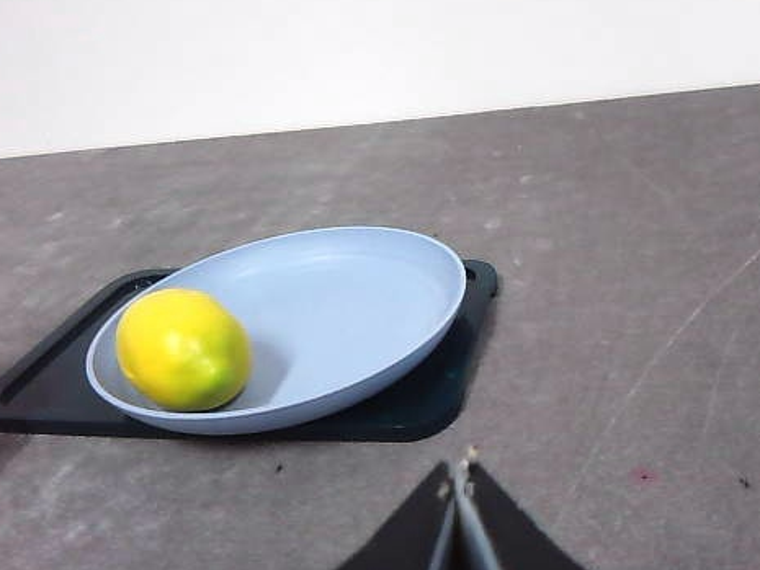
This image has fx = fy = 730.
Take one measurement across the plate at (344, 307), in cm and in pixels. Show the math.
True span: about 18.9 cm
Edge pixels: (97, 392), (463, 270)
Span in pixels = sqrt((463 - 97)^2 + (392 - 270)^2) = 386 px
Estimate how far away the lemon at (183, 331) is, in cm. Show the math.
True span: about 5.8 cm
Edge pixels: (183, 289), (183, 410)
Span in pixels = 410 - 289 = 121 px
Distance = focal length * true span / span in pixels = 730 * 5.8 / 121 = 35.0 cm
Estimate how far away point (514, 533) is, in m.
0.101
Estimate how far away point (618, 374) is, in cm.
35.6
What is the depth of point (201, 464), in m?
0.344
